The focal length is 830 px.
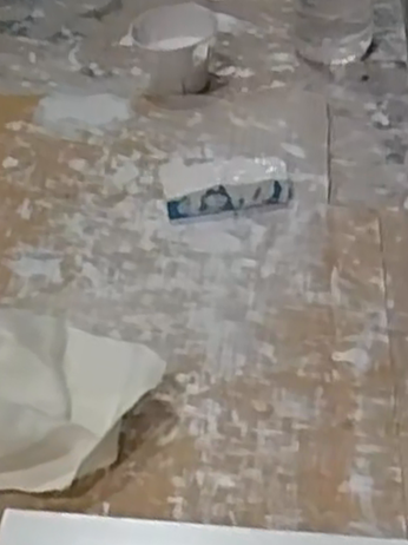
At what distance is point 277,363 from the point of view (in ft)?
1.355

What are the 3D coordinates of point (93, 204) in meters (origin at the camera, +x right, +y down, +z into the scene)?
(-0.068, -0.042, 0.509)

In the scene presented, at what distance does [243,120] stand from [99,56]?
15.9cm

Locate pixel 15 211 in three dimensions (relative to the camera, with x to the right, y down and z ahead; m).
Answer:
(-0.116, -0.037, 0.510)

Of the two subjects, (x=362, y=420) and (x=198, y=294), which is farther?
(x=198, y=294)

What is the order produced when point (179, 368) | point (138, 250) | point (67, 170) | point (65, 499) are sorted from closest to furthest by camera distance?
1. point (65, 499)
2. point (179, 368)
3. point (138, 250)
4. point (67, 170)

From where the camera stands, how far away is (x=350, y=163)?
0.526 m

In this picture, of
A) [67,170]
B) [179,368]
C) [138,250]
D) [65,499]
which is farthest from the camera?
[67,170]

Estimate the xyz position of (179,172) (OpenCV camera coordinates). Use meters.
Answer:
(-0.015, -0.062, 0.509)

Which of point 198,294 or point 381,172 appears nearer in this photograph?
point 198,294

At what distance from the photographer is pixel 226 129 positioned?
21.74 inches

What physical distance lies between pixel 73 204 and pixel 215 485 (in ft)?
0.687

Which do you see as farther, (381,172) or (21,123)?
(21,123)

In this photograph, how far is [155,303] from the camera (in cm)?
44.8

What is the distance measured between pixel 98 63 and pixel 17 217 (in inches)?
7.46

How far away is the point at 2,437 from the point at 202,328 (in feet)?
0.401

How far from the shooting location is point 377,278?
45.0 cm

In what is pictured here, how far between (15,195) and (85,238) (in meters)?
0.068

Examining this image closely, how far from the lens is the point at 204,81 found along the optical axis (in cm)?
59.2

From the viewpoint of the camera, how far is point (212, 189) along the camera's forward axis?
48.3 cm

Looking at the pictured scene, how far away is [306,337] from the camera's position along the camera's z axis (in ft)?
1.386

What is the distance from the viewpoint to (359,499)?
0.361m

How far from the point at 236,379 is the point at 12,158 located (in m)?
0.236
